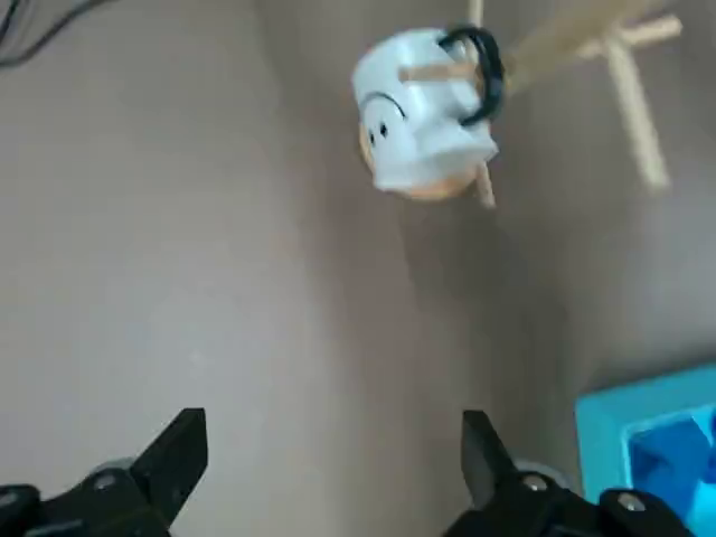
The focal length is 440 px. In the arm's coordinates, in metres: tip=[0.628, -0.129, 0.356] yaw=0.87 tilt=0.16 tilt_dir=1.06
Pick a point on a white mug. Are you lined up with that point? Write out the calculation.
White mug: at (420, 112)
Where the gripper would land: (309, 289)
Error right in the image: about 0.068 m
Error up in the image: about 0.144 m
Image right, in the arm's axes = (cos(yaw), sin(yaw)) = (cos(0.87), sin(0.87)) = (0.645, 0.764)
Image up, in the arm's axes = (-sin(yaw), cos(yaw)) = (-0.764, 0.645)
Move = error right * image right + error up * image up = 0.068 * (0.645, 0.764) + 0.144 * (-0.764, 0.645) = (-0.066, 0.145) m
New position = tip + move = (0.628, -0.129) + (-0.066, 0.145) = (0.562, 0.016) m
Length of the move = sqrt((-0.066)^2 + 0.145^2) = 0.159 m
Lined up (within 0.02 m)? 0.159 >= 0.02, so no
